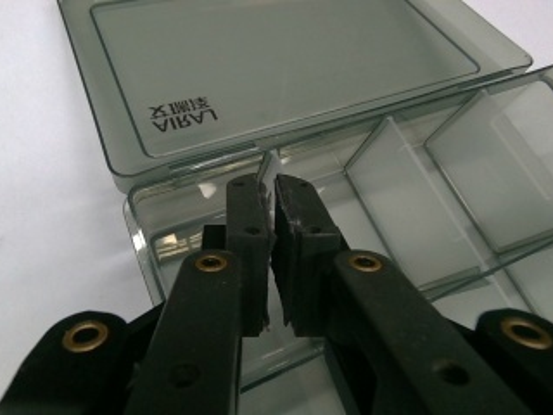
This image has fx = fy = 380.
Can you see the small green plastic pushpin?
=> nope
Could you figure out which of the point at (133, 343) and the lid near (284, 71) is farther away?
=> the lid near (284, 71)
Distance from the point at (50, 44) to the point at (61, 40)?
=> about 0.005 m
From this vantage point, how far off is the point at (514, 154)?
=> about 0.158 m
